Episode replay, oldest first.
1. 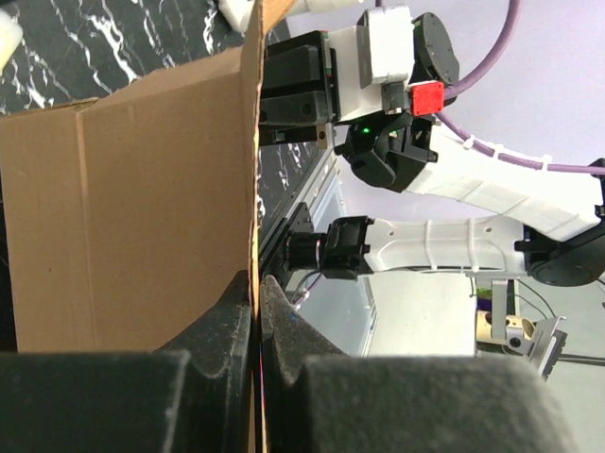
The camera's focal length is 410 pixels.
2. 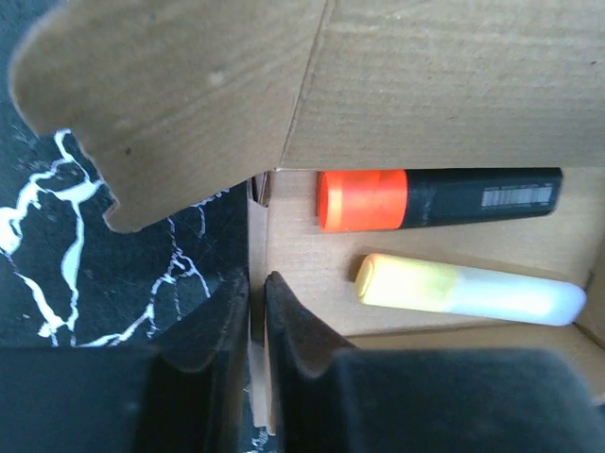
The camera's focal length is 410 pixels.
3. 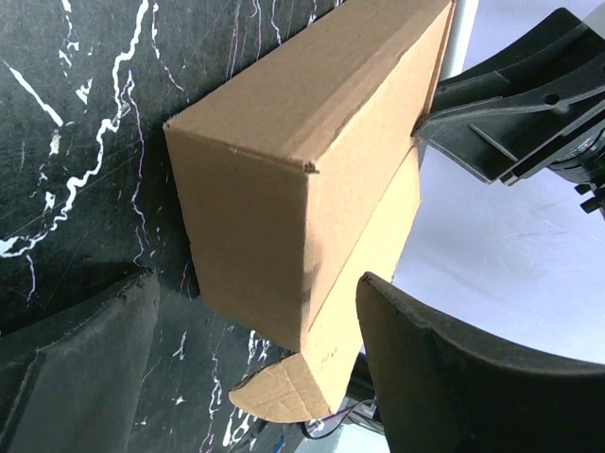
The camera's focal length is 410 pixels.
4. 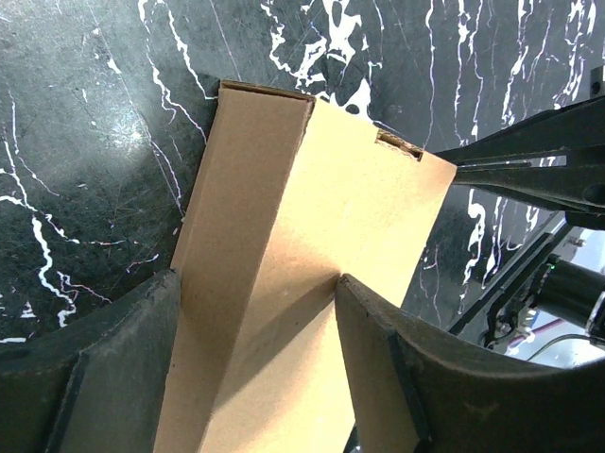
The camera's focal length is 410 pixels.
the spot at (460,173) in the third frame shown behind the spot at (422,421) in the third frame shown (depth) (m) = 0.62
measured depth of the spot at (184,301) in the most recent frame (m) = 0.14
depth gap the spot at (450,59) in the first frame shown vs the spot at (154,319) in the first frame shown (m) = 0.15
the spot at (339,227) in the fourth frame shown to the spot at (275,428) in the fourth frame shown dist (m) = 0.08
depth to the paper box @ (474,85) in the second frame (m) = 0.09
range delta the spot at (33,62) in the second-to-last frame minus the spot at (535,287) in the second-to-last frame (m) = -0.62
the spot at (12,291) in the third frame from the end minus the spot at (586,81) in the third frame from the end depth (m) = 0.06
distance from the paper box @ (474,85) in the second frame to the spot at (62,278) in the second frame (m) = 0.17
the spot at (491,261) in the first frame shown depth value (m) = 0.52
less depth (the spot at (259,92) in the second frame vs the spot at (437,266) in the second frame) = spot at (259,92) in the second frame
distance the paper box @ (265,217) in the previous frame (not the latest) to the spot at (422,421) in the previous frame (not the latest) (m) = 0.07
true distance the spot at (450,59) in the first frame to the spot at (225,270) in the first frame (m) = 0.26
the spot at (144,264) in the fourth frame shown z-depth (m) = 0.15
